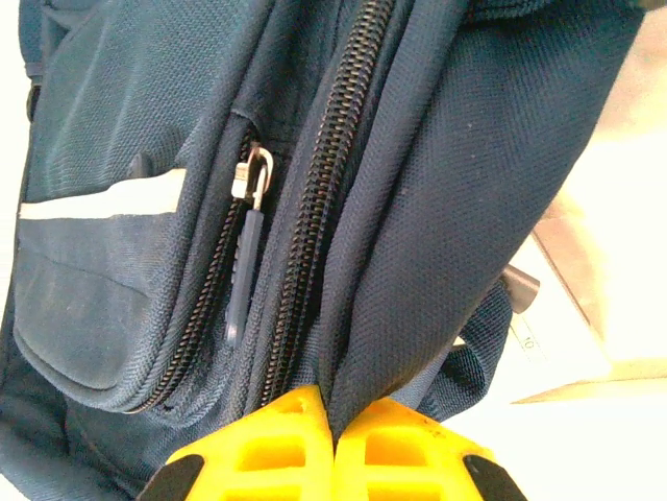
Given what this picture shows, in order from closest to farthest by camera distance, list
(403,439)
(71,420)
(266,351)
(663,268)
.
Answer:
1. (403,439)
2. (266,351)
3. (663,268)
4. (71,420)

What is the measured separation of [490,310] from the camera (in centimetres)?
12.8

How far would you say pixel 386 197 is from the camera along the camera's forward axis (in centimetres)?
8.1

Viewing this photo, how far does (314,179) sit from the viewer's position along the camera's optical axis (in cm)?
8.8

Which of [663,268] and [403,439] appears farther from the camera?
[663,268]

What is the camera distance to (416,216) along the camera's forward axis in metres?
0.080

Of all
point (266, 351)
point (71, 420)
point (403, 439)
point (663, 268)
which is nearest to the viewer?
point (403, 439)

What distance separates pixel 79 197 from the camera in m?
0.162

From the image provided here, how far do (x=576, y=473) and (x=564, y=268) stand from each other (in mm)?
85

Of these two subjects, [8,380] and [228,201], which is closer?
[228,201]

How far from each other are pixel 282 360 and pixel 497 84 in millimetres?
78

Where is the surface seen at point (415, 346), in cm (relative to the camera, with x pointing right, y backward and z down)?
(1.5, -7.8, 1.7)

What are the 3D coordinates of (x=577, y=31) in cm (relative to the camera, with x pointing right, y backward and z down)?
(5.1, -8.5, -4.7)

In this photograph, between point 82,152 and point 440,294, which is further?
point 82,152

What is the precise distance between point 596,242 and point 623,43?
0.094 m

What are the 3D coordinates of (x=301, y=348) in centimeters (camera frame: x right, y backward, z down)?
(-0.8, -9.8, 2.2)

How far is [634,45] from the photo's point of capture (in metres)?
0.151

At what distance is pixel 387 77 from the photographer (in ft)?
0.274

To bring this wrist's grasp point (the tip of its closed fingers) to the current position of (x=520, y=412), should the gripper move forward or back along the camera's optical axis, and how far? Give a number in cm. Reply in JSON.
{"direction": "forward", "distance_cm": 8.5}

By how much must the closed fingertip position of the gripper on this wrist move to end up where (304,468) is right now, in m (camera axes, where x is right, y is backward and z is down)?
(-0.005, 0.033, -0.004)

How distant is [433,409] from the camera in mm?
137

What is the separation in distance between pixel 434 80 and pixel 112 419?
24.0cm

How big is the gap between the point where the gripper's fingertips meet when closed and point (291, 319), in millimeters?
23

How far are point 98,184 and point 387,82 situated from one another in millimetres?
122

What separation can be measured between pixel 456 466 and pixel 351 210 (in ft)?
0.156

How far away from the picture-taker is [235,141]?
10.4cm

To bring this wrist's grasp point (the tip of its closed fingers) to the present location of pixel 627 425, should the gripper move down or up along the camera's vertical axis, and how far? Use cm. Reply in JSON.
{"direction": "down", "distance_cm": 3.1}
